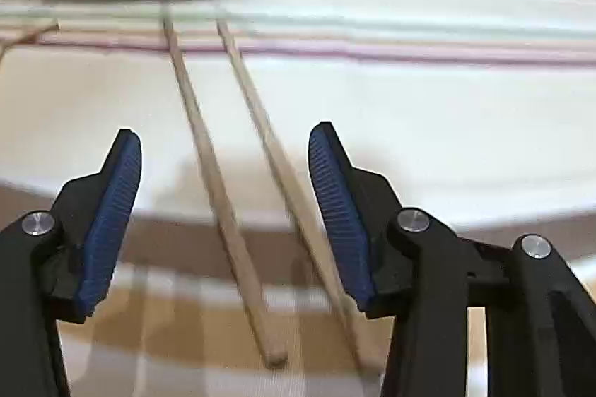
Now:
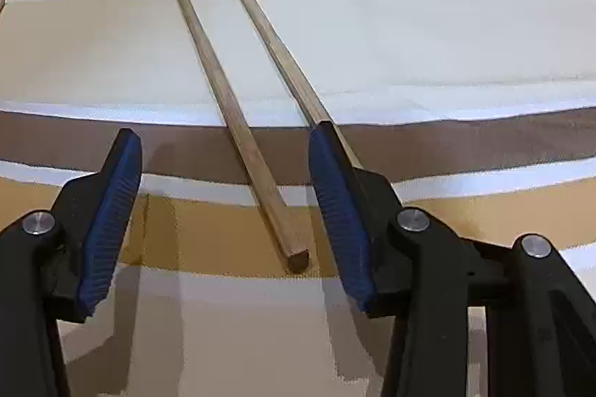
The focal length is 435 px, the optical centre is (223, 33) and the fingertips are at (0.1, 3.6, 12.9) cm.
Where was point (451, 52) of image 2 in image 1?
[441, 152]
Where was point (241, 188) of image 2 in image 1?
[226, 284]
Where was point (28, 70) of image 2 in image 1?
[27, 135]
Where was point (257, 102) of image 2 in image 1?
[247, 202]
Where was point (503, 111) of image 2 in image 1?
[483, 216]
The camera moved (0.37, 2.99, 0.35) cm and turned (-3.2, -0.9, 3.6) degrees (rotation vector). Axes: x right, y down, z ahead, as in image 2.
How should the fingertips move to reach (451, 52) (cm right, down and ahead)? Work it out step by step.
Match in image 1: (441, 152)
Lens distortion: too large to triangulate
Depth by eye ≈ 17.8 cm
Right of the camera ≈ 10.3 cm
Down from the camera ≈ 0.9 cm
Offset = (right, down, depth) - fingertips = (10.3, 0.9, 17.8) - (0.1, 3.6, 12.9) = (10.2, -2.7, 4.9) cm
Between the fingers? no
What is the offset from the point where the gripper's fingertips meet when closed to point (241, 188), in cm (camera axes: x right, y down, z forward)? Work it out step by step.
Match in image 1: (226, 284)
Lens distortion: too large to triangulate
Depth by eye ≈ 13.3 cm
Right of the camera ≈ 0.6 cm
Down from the camera ≈ 5.0 cm
Offset = (right, down, depth) - fingertips = (0.6, 5.0, 13.3) - (0.1, 3.6, 12.9) = (0.5, 1.4, 0.4) cm
Between the fingers? maybe
